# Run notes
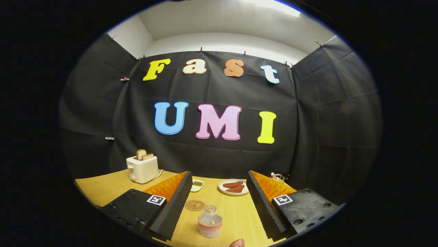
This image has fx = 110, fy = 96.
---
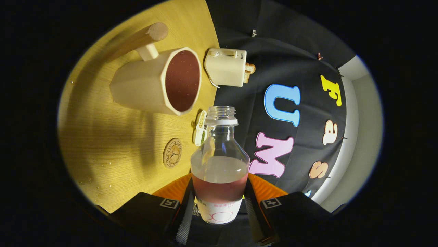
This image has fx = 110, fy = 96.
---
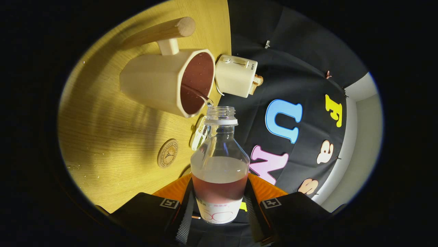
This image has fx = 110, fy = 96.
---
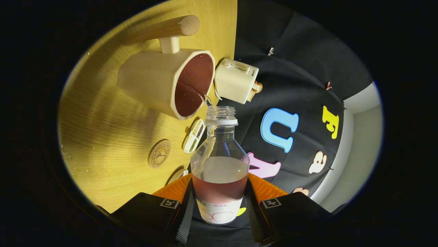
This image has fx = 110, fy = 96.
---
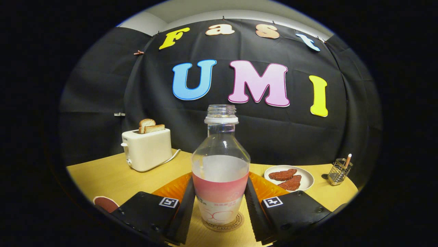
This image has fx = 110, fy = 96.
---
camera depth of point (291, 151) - 21.1 in
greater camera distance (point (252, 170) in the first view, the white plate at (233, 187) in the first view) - Point (252, 170) in the first view
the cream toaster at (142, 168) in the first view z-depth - 18.1 in
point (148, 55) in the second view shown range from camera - 2.2 in
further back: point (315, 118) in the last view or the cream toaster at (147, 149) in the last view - Point (315, 118) in the last view
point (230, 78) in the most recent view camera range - 22.3 in
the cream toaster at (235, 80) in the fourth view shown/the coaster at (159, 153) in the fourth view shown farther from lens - The cream toaster
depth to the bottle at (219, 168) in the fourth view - 3.7 in
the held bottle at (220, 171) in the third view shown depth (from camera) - 3.6 in
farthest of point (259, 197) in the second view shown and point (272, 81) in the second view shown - Point (272, 81) in the second view shown
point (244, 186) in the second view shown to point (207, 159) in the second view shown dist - 2.3 in
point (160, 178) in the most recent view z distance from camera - 12.1 in
